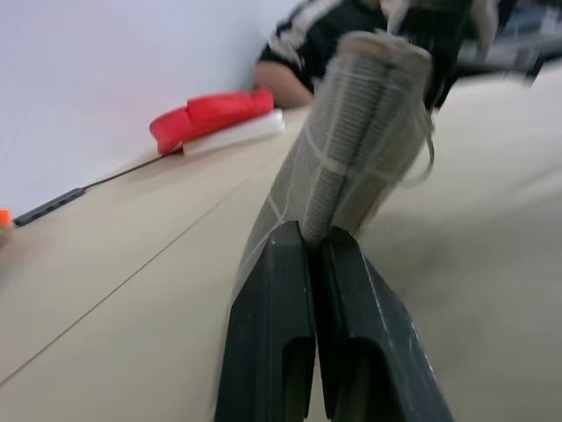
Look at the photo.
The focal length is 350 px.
Query: What's the depth to the spot at pixel column 63, row 358? Reply in plain English.
Result: Seen from the camera, the spot at pixel column 63, row 358 lies at a depth of 229 mm.
Query: Camera-wise, the spot at pixel column 224, row 106 or the spot at pixel column 129, row 267, which is closer? Reply in plain English.
Result: Checking the spot at pixel column 224, row 106 against the spot at pixel column 129, row 267, the one with less depth is the spot at pixel column 129, row 267.
Query: What's the distance from my viewpoint to the spot at pixel column 331, row 131? Reply in plain English.
Result: Relative to the camera, the spot at pixel column 331, row 131 sits at a depth of 74 mm.
Query: When you look at this picture and think about how far things are from the camera, which would you say is nearer, the spot at pixel column 332, row 403 or the spot at pixel column 121, row 299? Reply in plain English.
Result: Of the spot at pixel column 332, row 403 and the spot at pixel column 121, row 299, nearest the camera position is the spot at pixel column 332, row 403.
Query: What's the distance from my viewpoint to the spot at pixel column 382, row 118? Reply in plain English.
Result: The camera is separated from the spot at pixel column 382, row 118 by 70 mm.
Query: Q: distance between the spot at pixel column 224, row 106 and the spot at pixel column 129, row 267? Reply in plain English.
Result: The spot at pixel column 129, row 267 lies at a distance from the spot at pixel column 224, row 106 of about 400 mm.
